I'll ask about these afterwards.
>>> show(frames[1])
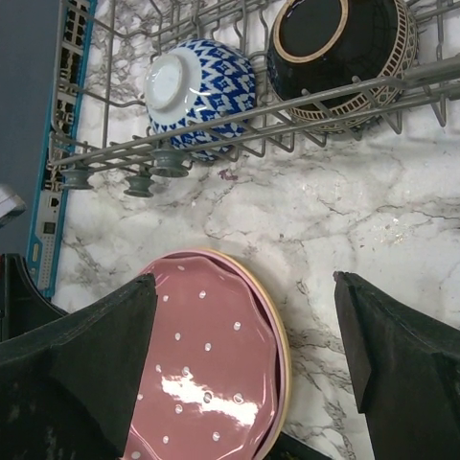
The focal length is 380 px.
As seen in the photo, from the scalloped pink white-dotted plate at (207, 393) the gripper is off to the right.
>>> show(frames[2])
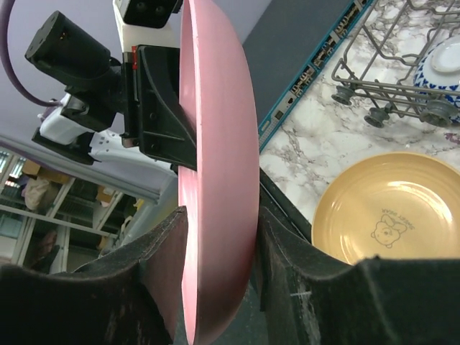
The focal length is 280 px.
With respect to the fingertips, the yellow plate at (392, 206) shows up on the right side of the frame.
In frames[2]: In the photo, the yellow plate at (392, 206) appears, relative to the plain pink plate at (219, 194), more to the right.
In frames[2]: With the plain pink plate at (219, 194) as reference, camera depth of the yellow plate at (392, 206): farther.
